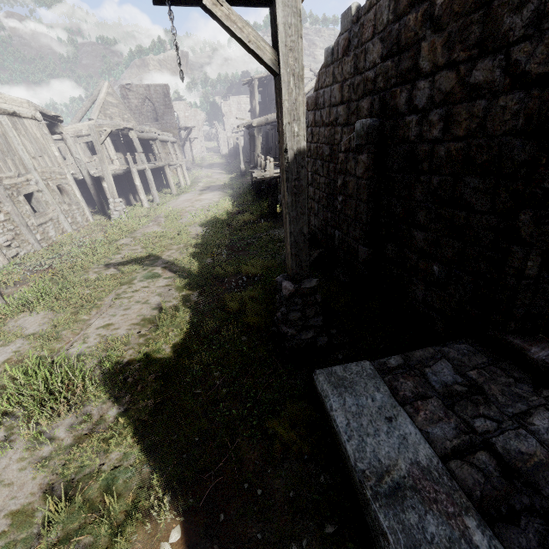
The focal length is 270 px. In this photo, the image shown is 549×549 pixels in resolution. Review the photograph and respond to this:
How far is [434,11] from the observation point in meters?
3.41

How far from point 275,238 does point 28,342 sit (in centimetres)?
745

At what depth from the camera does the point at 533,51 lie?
252cm

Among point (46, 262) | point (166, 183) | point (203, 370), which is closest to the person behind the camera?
point (203, 370)

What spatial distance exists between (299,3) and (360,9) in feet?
9.74

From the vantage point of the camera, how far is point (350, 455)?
2.41m

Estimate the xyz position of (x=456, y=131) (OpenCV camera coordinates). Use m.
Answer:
(2.29, -1.79, 3.45)

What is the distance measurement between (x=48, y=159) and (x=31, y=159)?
117 cm

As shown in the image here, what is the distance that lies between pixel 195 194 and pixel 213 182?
9.71 meters

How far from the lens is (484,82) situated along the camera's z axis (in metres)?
3.01

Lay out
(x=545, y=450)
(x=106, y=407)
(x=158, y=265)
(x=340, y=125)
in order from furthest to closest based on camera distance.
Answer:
(x=158, y=265), (x=340, y=125), (x=106, y=407), (x=545, y=450)

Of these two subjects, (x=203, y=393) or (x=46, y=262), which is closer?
(x=203, y=393)

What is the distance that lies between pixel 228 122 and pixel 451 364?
220ft

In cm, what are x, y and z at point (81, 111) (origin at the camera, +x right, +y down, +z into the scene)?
(-1502, -1262, 2131)

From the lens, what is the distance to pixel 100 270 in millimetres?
8195

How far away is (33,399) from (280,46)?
533 centimetres

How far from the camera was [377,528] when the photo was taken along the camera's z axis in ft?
6.47

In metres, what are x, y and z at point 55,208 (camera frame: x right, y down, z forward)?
(-10.22, -3.10, 12.80)

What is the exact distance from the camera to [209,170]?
139 feet

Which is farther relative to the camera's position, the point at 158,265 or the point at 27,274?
the point at 27,274

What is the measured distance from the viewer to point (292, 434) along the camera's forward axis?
10.5 ft

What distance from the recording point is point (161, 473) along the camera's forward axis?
2986 millimetres

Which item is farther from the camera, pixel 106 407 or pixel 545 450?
pixel 106 407
